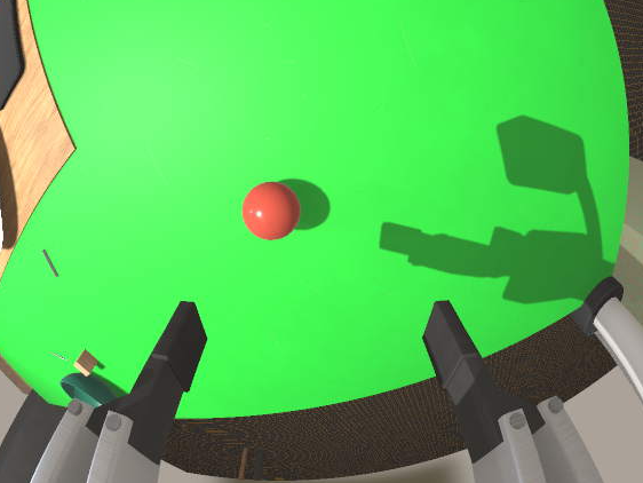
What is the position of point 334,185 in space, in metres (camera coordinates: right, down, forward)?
(0.009, -0.038, 0.182)

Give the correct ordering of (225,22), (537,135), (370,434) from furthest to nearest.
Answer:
(370,434), (537,135), (225,22)

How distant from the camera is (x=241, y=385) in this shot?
29.7cm

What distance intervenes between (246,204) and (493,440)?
0.158 m

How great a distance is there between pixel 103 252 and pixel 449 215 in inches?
12.31

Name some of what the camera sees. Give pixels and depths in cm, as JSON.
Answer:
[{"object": "ball", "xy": [271, 211], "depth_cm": 15.2}, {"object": "bowl", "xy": [88, 387], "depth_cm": 29.0}, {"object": "cube", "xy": [86, 363], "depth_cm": 28.3}]

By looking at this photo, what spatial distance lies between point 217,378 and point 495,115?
0.389 metres

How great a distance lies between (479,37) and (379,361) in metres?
0.307

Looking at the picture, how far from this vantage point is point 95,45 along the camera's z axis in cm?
12.0

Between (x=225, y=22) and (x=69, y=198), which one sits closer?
(x=225, y=22)

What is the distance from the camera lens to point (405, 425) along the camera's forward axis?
6.628 ft

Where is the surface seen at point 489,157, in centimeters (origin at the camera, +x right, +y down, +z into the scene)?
(12.3, -6.2, 16.7)

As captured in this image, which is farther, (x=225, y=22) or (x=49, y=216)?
(x=49, y=216)

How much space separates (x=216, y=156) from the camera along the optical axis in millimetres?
171

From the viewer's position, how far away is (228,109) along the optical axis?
15.6 cm

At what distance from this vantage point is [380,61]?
142mm

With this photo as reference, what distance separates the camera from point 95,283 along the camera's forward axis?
22.7 centimetres

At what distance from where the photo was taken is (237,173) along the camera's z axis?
0.581 ft
